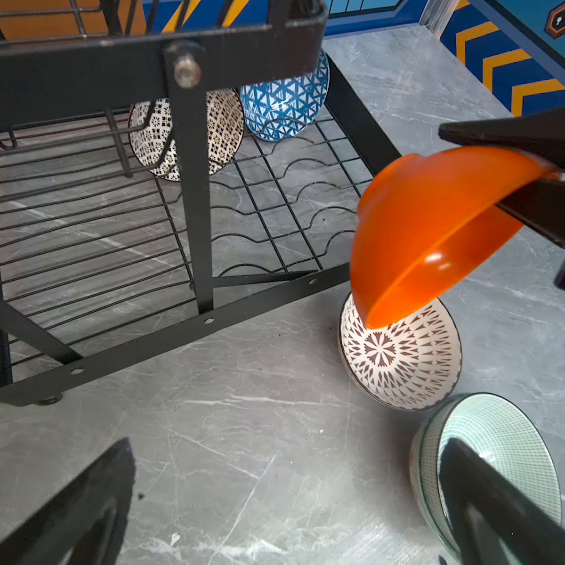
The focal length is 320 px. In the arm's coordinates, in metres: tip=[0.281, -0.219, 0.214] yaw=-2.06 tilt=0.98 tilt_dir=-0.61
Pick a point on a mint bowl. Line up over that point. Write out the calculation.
Mint bowl: pixel (485, 430)
Going straight down, the gripper lands at: (243, 461)
Offset right in the picture ~ 0.208 m
Offset up in the picture ~ 0.021 m
Picture right, in the arm's axes = (cos(yaw), sin(yaw)) = (cos(-2.06), sin(-2.06)) = (-0.470, -0.883)
Picture up, in the arm's axes = (-sin(yaw), cos(yaw)) = (0.883, -0.470)
Move = offset right * picture right + offset up * picture up = 0.208 * (-0.470, -0.883) + 0.021 * (0.883, -0.470) = (-0.079, -0.194) m
New position = tip + move = (0.281, -0.219) + (-0.079, -0.194) = (0.202, -0.413) m
Distance to move = sqrt((-0.079)**2 + (-0.194)**2) = 0.209 m
Lined up to begin with (within 0.02 m)? 0.209 >= 0.02, so no
